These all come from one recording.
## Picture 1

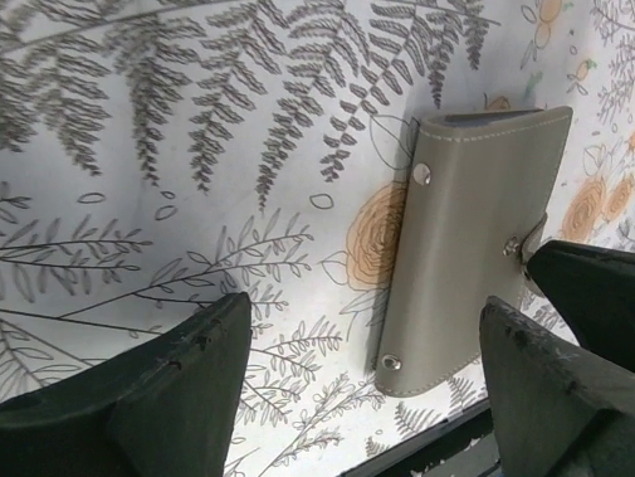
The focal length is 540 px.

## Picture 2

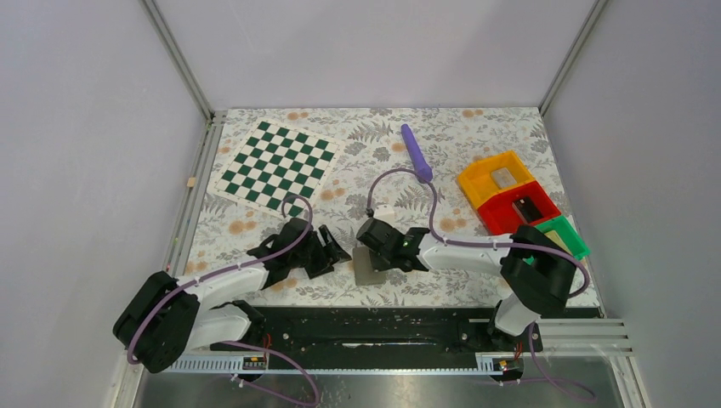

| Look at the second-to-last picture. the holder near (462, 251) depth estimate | 7.2 inches. |
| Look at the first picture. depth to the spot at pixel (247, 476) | 7.5 inches. |
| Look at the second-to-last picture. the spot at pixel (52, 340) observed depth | 4.9 inches. |
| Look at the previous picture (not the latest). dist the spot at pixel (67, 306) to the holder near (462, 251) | 4.7 inches. |
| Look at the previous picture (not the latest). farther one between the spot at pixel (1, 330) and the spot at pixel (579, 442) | The spot at pixel (1, 330). |
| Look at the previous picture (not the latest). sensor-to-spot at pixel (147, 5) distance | 4.2 inches. |
